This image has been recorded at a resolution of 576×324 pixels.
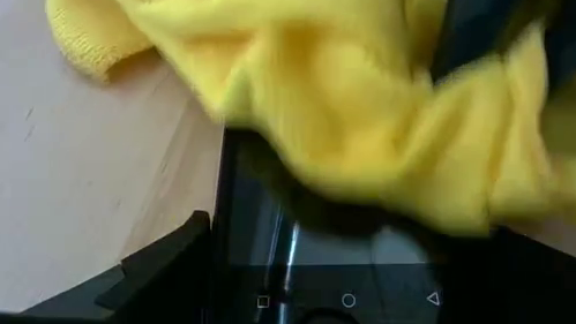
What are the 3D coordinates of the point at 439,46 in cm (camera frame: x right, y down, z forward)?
(4.2, -3.2, 10.3)

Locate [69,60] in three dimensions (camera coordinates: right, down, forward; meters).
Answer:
(-0.077, -0.036, 0.136)

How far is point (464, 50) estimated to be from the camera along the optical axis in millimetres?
96

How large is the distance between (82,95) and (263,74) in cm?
7.2

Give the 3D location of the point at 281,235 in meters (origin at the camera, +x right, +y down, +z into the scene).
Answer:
(-0.002, 0.020, 0.099)

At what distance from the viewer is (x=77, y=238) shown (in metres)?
0.11

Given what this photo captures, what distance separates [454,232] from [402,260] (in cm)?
1.5

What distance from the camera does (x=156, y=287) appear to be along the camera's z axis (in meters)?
0.07

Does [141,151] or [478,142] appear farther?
[141,151]

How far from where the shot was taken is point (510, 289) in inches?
3.19

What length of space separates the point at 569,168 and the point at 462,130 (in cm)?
2.9

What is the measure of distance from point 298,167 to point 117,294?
0.170 feet

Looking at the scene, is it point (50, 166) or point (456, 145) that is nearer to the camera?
point (456, 145)

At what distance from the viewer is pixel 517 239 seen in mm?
84

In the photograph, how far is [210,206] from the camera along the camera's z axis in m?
0.12

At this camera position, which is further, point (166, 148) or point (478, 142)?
point (166, 148)

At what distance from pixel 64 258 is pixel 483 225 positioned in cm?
11.4

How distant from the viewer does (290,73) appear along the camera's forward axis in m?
0.10

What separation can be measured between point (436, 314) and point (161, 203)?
0.275 ft

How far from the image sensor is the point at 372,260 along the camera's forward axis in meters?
0.10

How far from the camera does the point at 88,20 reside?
0.437ft
